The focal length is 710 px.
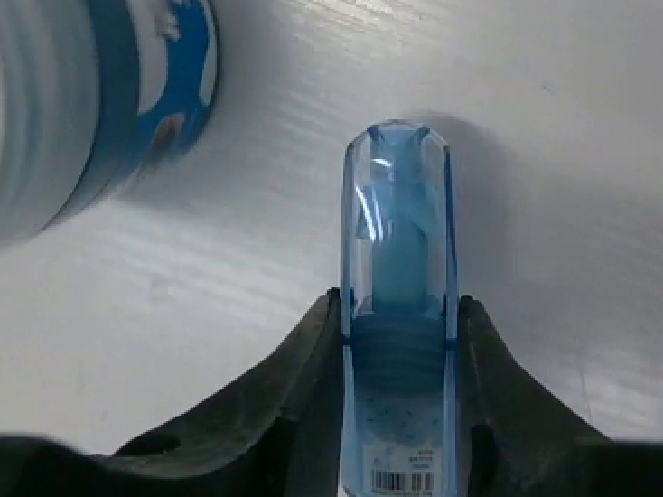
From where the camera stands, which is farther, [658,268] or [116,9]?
[658,268]

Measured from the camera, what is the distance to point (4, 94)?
9.3 cm

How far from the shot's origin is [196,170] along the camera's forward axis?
0.544 ft

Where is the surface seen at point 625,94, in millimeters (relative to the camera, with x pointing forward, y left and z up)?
(141, -62, 32)

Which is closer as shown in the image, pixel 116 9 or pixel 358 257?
pixel 116 9

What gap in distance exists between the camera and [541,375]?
165mm

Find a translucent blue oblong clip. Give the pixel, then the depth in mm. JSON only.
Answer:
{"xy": [400, 320], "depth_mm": 136}

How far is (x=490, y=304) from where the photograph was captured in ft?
0.531

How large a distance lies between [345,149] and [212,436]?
0.089m

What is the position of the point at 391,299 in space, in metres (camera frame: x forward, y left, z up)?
(0.136, -0.012, -0.010)

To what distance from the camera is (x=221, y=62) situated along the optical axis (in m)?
0.156

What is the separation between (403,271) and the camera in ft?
0.442

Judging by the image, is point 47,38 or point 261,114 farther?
point 261,114

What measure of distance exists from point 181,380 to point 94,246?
1.54 inches

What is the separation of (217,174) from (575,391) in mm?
98

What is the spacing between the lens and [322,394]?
0.358 ft

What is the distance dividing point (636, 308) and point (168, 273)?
0.110 m

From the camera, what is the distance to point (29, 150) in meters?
0.097
